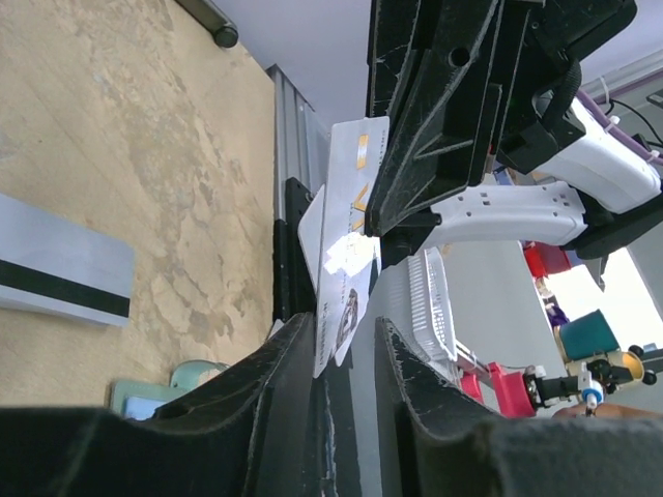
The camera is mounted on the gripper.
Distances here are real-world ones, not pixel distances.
The distance from the spot at column 364, row 113 to the spot at column 209, row 323 is 19.3 inches.
The spot at column 638, row 271 is more remote from the camera than the spot at column 209, row 323 by 83.2 inches.
In this photo, of the spot at column 364, row 113 and the spot at column 611, row 310, the more distant one is the spot at column 611, row 310.
From the lens, the spot at column 401, row 359 is about 3.9 inches away.
Of the spot at column 527, row 351 and the spot at column 13, row 107, nearest the camera position is the spot at column 13, row 107.
The actual distance between the spot at column 401, row 359 and the spot at column 638, row 271 is close to 116.9 inches.
